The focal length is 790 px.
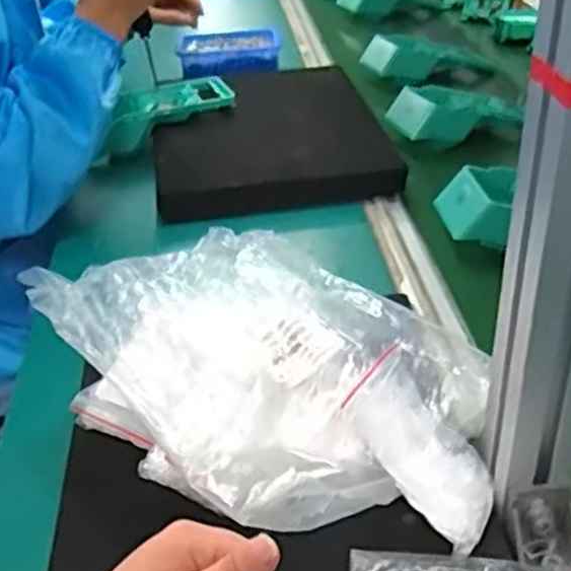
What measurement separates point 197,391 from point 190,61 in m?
0.704

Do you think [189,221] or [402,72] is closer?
[189,221]

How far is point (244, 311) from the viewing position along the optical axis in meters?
0.513

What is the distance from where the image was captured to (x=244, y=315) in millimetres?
509

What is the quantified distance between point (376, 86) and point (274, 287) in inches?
25.56

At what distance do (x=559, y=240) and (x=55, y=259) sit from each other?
514mm

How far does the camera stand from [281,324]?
1.629ft

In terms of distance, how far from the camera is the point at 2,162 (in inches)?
27.96

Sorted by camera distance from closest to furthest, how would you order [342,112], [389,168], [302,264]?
[302,264] → [389,168] → [342,112]

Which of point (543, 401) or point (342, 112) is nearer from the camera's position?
point (543, 401)

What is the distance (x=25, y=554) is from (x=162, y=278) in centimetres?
19.4

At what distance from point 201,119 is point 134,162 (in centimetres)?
9.7

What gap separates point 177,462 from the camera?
41.4 cm

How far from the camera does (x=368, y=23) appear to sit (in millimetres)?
1395

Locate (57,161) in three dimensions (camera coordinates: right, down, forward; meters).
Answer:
(-0.212, -0.115, 0.739)

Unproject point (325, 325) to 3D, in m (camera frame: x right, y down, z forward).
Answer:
(0.026, 0.025, 0.506)

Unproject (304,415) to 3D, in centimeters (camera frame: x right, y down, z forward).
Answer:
(1.1, 7.5, 45.4)

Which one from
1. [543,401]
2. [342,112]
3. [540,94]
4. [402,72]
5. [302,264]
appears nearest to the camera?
[540,94]

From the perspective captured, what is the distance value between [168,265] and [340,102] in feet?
1.440

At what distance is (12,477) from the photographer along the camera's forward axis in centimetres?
49.7

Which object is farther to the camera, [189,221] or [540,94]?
[189,221]

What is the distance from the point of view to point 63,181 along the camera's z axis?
2.449 ft

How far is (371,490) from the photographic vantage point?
0.412m
